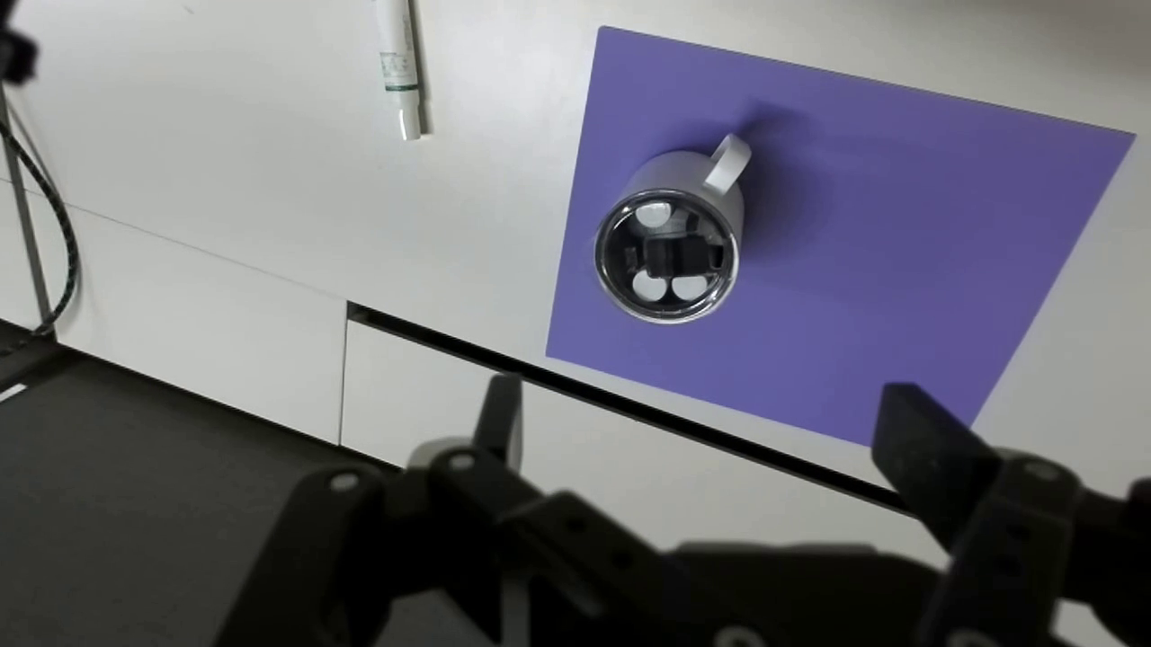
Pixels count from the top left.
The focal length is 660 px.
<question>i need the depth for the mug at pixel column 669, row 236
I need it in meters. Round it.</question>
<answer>Its depth is about 0.38 meters.</answer>
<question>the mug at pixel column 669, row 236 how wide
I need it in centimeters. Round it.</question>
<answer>Something like 8 centimeters.</answer>
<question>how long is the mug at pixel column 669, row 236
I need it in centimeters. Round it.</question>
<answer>I'd say 11 centimeters.</answer>
